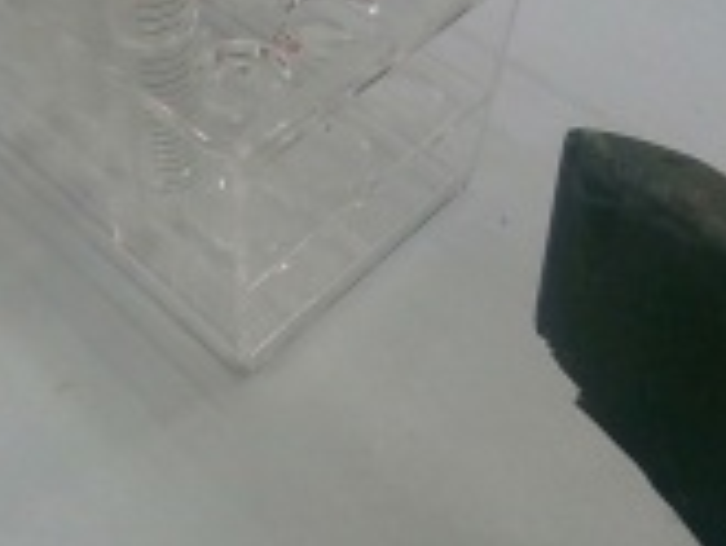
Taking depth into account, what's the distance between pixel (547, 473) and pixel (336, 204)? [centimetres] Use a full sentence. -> A string stretched from pixel (547, 473) to pixel (336, 204) would measure 7.1 cm.
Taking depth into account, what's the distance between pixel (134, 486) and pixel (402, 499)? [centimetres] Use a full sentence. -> A string stretched from pixel (134, 486) to pixel (402, 499) would measure 5.5 cm.
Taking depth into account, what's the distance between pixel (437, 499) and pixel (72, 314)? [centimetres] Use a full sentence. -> A string stretched from pixel (437, 499) to pixel (72, 314) would measure 9.0 cm.
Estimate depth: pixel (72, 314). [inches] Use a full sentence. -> From the lens, pixel (72, 314) is about 8.6 in away.
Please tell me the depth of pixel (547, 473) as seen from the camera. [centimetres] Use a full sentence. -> The z-distance from the camera to pixel (547, 473) is 21.1 cm.
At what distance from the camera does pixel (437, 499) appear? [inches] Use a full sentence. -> The distance between the lens and pixel (437, 499) is 8.0 in.
